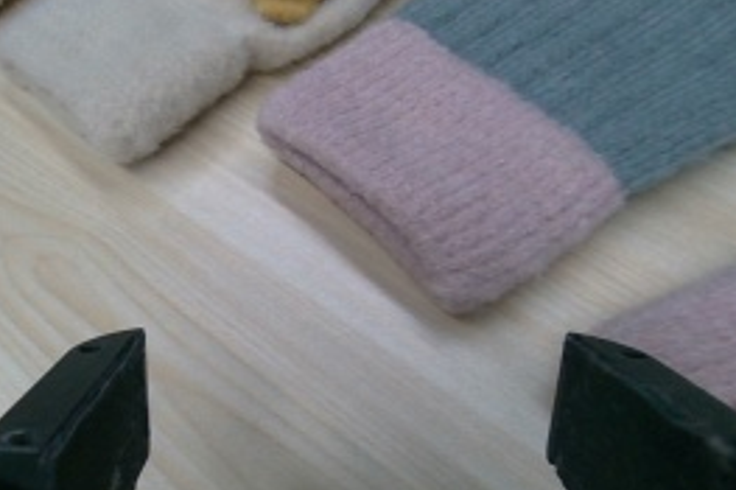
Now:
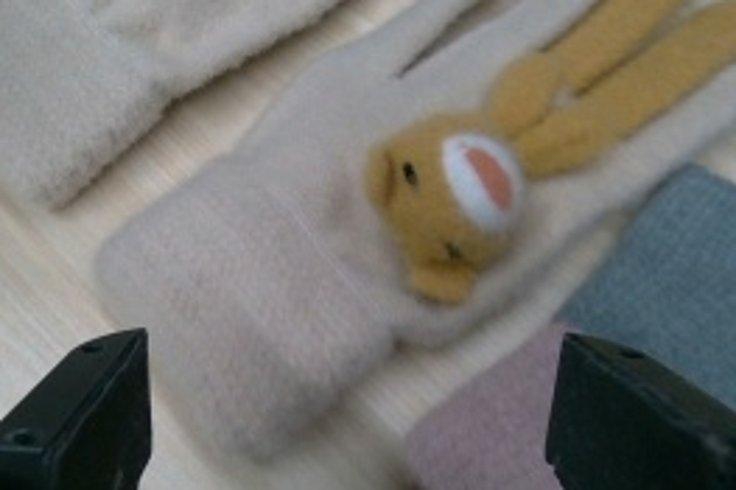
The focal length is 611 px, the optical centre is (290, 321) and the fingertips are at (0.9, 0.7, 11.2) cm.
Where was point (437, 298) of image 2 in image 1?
[283, 21]
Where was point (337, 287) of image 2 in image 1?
[197, 21]
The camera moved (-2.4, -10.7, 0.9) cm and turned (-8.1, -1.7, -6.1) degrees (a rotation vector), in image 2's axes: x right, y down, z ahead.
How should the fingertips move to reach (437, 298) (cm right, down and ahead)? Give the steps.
In image 1: (283, 21)
Lens distortion: small
With the camera's turn undone = (283, 21) rotated by (8.1, 1.7, 6.1) degrees = (341, -93)
Shift in y = -93 - 298 = -391 px
Pixels from centre = -93 - 321 = -414 px
Depth = (focal length * move down - pixels from centre * move ahead) / shift = (611 * (-10.7) - (-414) * 0.9) / (-391) = (-6537.7 - (-372.6)) / (-391) = -6165.1 / (-391) = 15.8 cm
Right of the camera = (x - centre x) * depth / focal length = (437 - 290) * 15.8 / 611 = 3.8 cm
Down from the camera = (y - centre y) * depth / focal length = (298 - 321) * 15.8 / 611 = -0.6 cm
Offset = (right, down, depth) - fingertips = (3.8, -0.6, 15.8) - (0.9, 0.7, 11.2) = (2.9, -1.3, 4.6) cm
Between the fingers? no
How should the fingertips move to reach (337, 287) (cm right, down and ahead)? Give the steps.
In image 1: (197, 21)
Lens distortion: small
With the camera's turn undone = (197, 21) rotated by (8.1, 1.7, 6.1) degrees = (248, -102)
Shift in y = -102 - 287 = -389 px
Pixels from centre = -102 - 321 = -423 px
Depth = (focal length * move down - pixels from centre * move ahead) / shift = (611 * (-10.7) - (-423) * 0.9) / (-389) = (-6537.7 - (-380.7)) / (-389) = -6157 / (-389) = 15.8 cm
Right of the camera = (x - centre x) * depth / focal length = (337 - 290) * 15.8 / 611 = 1.2 cm
Down from the camera = (y - centre y) * depth / focal length = (287 - 321) * 15.8 / 611 = -0.9 cm
Offset = (right, down, depth) - fingertips = (1.2, -0.9, 15.8) - (0.9, 0.7, 11.2) = (0.3, -1.6, 4.6) cm
Between the fingers? no
